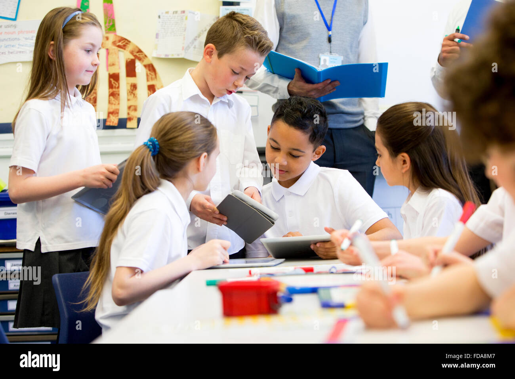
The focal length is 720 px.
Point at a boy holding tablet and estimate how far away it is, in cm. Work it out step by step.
Position in the image: (312, 182)
Endpoints: (277, 108), (336, 257)
Apparent size = sqrt((336 - 277)^2 + (257 - 108)^2) = 160 px
Physical size: about 58.8 cm
Distance from the camera = focal length * physical size / apparent size = 720 * 58.8 / 160 = 264.6 cm
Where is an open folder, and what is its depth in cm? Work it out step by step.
Position in the image: (342, 73)
Endpoints: (262, 63), (385, 85)
Apparent size = sqrt((385 - 262)^2 + (85 - 63)^2) = 125 px
Physical size: about 45.5 cm
Distance from the camera = focal length * physical size / apparent size = 720 * 45.5 / 125 = 262.1 cm
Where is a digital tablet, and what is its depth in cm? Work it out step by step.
Position in the image: (249, 263)
Endpoints: (209, 267), (283, 260)
Apparent size = sqrt((283 - 209)^2 + (267 - 260)^2) = 74 px
Physical size: about 22.1 cm
Distance from the camera = focal length * physical size / apparent size = 720 * 22.1 / 74 = 215.0 cm
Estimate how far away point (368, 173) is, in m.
3.092
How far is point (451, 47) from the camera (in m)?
2.603
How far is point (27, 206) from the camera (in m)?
2.450
